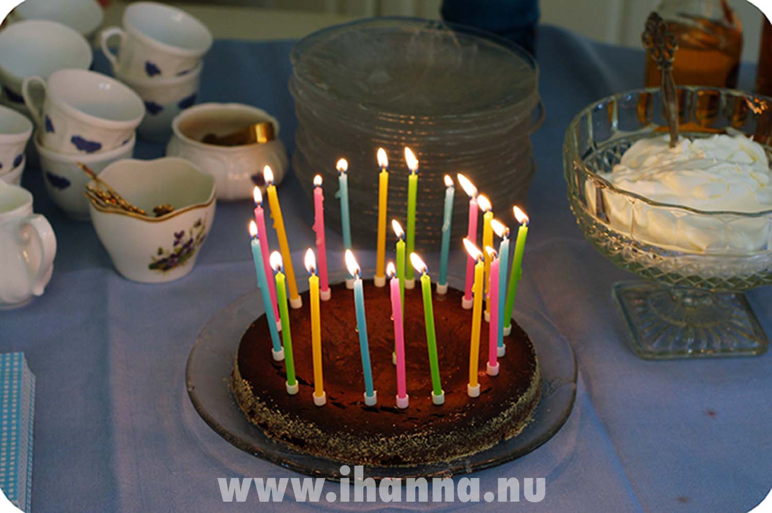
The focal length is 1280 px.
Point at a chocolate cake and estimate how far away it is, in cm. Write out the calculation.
Position in the image: (384, 418)
Edge pixels: (231, 378), (539, 390)
Size in pixels = √((539 − 231)² + (390 − 378)²) = 308 px
Real size ≈ 21.3 cm
Depth = focal length × real size ÷ size in pixels = 1280 × 21.3 ÷ 308 = 88.5 cm
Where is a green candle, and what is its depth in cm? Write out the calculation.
Position in the image: (430, 329)
Edge pixels: (415, 253), (439, 403)
Size in pixels = √((439 − 415)² + (403 − 253)²) = 152 px
Real size ≈ 10.1 cm
Depth = focal length × real size ÷ size in pixels = 1280 × 10.1 ÷ 152 = 85.1 cm
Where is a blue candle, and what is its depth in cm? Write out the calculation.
Position in the image: (361, 328)
Edge pixels: (349, 249), (372, 405)
Size in pixels = √((372 − 349)² + (405 − 249)²) = 158 px
Real size ≈ 10.4 cm
Depth = focal length × real size ÷ size in pixels = 1280 × 10.4 ÷ 158 = 84.3 cm
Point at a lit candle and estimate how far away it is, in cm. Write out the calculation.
Position in the image: (316, 329)
Edge pixels: (310, 248), (320, 405)
Size in pixels = √((320 − 310)² + (405 − 248)²) = 157 px
Real size ≈ 10.6 cm
Depth = focal length × real size ÷ size in pixels = 1280 × 10.6 ÷ 157 = 86.4 cm
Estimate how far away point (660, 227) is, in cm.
93.3
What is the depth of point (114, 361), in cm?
97.6
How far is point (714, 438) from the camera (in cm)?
92.0
